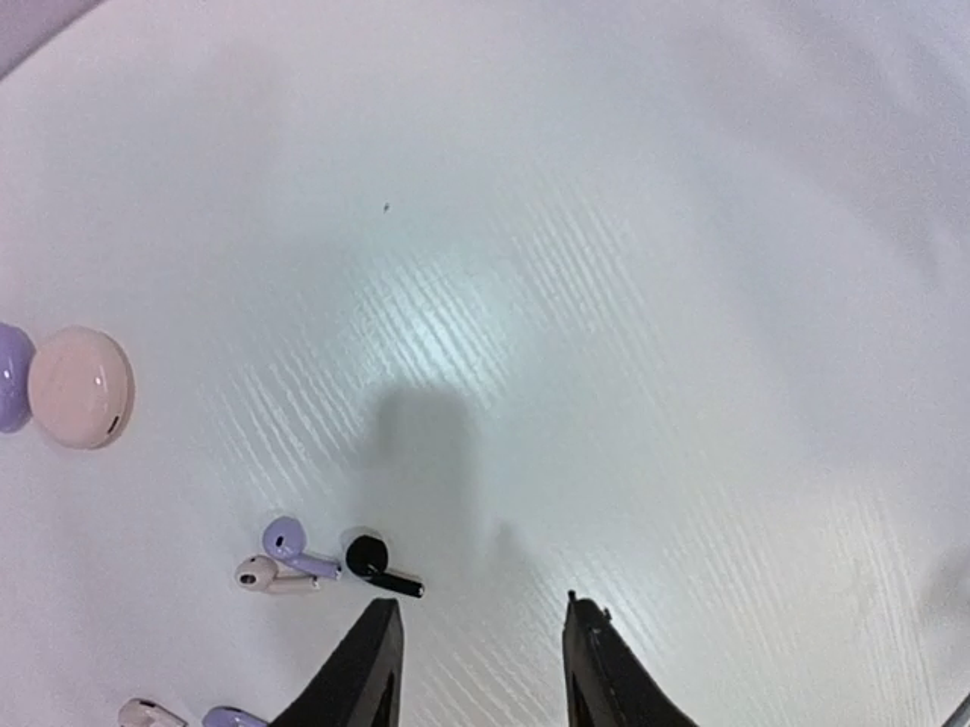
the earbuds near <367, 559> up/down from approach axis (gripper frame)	58 mm down
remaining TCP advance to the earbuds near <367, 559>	69 mm
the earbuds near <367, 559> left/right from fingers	43 mm to the left
